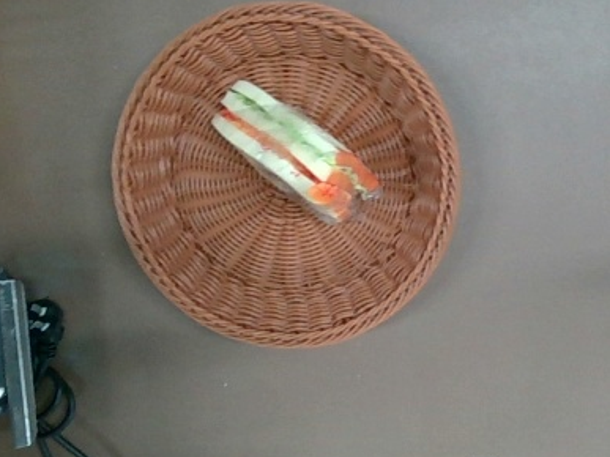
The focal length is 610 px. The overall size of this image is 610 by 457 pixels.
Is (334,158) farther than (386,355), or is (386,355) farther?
(386,355)

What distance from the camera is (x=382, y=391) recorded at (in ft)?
2.009

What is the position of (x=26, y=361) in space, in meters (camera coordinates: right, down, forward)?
(-0.237, 0.115, 0.551)

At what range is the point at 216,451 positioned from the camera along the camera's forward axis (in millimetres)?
637

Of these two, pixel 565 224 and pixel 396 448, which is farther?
pixel 396 448

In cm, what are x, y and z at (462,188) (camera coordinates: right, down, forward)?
(15.1, -3.8, 57.1)

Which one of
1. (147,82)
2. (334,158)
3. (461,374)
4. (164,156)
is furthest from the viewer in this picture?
(461,374)

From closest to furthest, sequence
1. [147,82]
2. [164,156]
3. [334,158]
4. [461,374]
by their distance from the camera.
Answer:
[334,158] < [147,82] < [164,156] < [461,374]

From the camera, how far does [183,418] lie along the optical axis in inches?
24.88

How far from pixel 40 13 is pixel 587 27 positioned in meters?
0.485

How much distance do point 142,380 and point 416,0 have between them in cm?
44.8

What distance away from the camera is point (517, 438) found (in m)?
0.612

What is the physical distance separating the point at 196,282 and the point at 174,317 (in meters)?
0.067

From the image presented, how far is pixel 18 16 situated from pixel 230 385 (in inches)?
15.19

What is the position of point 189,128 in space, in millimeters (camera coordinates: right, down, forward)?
(-100, -88, 567)

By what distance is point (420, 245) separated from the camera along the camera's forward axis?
1.769ft

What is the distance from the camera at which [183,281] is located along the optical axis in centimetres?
56.0

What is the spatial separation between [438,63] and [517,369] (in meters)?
0.312

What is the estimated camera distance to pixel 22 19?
573mm

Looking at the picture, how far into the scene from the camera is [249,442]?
24.89 inches

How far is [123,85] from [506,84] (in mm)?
347

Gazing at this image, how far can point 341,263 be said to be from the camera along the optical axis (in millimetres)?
577

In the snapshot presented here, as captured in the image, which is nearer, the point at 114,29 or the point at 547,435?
the point at 114,29
